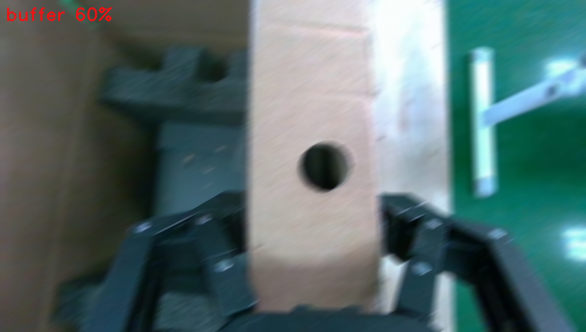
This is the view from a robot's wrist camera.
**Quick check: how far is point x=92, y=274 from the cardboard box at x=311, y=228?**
About 0.386 metres, straight-line.

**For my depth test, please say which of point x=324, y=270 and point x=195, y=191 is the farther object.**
Point x=195, y=191 is further.

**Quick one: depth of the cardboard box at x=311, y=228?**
Estimated at 0.113 metres.

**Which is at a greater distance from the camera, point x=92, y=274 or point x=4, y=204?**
Point x=92, y=274 is the more distant one.

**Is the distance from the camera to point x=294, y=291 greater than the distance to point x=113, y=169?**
No.

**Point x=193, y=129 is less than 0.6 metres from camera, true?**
Yes.

